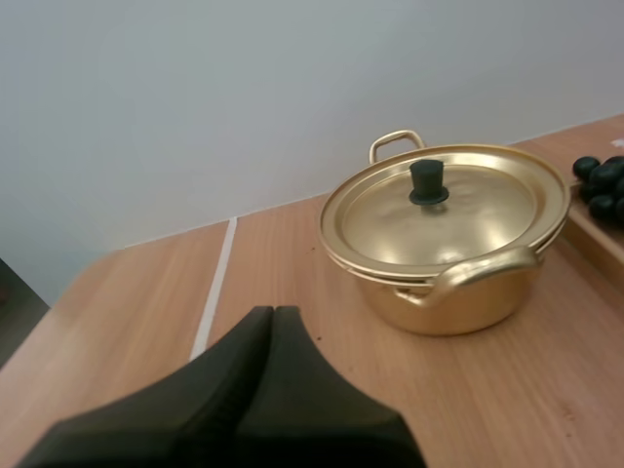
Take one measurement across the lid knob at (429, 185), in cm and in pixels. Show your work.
Real span ≈ 3.0 cm
Edge pixels: (429, 160), (429, 204)
Apparent span = 204 − 160 = 44 px
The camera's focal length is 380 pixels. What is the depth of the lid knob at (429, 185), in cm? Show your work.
Depth = focal length × real span ÷ apparent span = 380 × 3.0 ÷ 44 = 25.9 cm
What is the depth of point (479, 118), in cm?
45.6
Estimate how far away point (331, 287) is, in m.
0.340
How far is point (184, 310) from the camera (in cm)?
36.9
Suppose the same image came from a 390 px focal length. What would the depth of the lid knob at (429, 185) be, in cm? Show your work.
Depth = focal length × real span ÷ apparent span = 390 × 3.0 ÷ 44 = 26.6 cm
